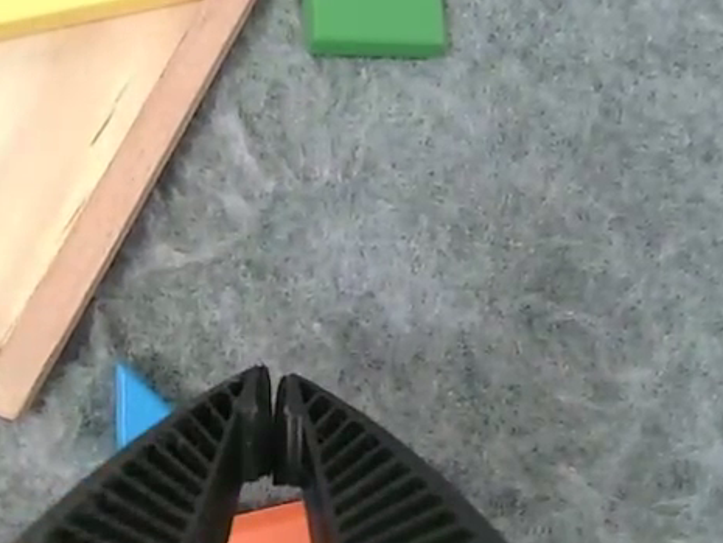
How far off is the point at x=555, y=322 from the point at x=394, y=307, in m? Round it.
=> about 0.04 meters
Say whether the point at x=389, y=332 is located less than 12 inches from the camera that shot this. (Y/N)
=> Y
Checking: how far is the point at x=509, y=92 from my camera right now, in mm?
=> about 198 millimeters
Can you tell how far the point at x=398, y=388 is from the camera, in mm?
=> about 179 millimeters
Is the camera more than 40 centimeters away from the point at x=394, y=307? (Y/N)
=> N
